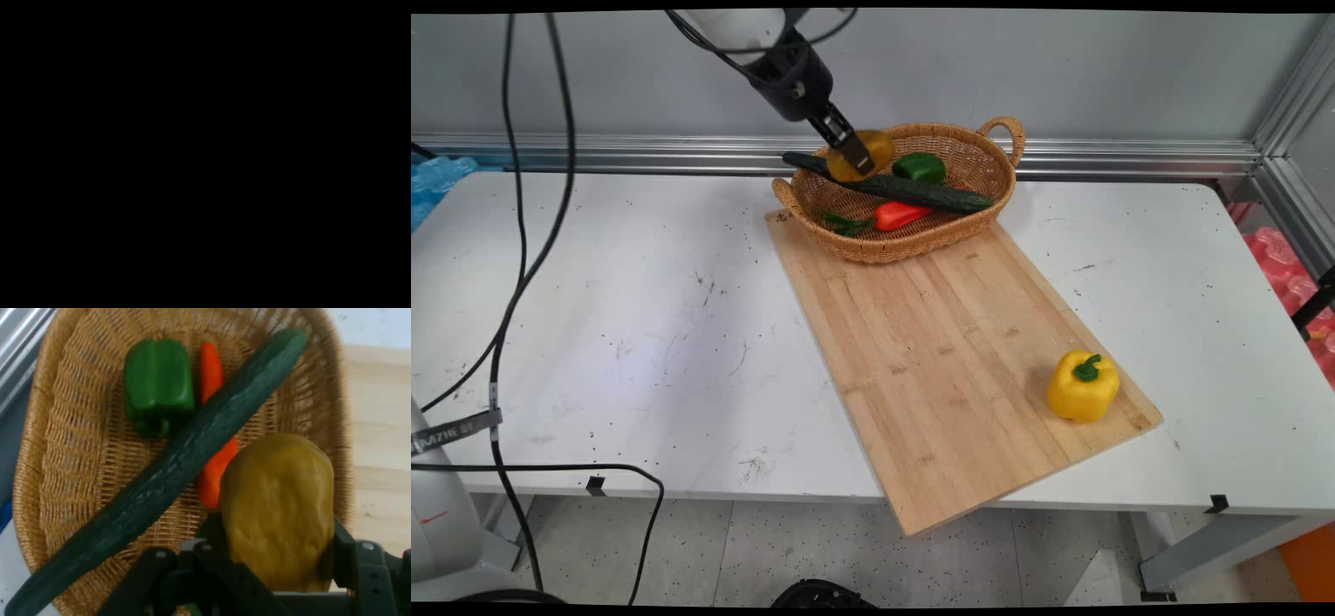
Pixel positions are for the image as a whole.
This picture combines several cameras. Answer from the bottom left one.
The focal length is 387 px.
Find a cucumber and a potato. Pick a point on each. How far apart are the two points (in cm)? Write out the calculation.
Cucumber: pixel (174, 468), depth ≈ 29.8 cm
Potato: pixel (278, 509), depth ≈ 14.8 cm
Offset across the image ≈ 5.3 cm
Depth offset = 29.8 − 14.8 = 15.0 cm
Straight-line distance = √(offset across the image² + depth offset²) = √(5.3² + 15.0²) = 15.9 cm
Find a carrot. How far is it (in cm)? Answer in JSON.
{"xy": [213, 379], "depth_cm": 37.4}
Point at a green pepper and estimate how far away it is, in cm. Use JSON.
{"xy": [159, 381], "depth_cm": 34.4}
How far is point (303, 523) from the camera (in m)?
0.15
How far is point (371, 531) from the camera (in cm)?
36.2
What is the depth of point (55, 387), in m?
0.36
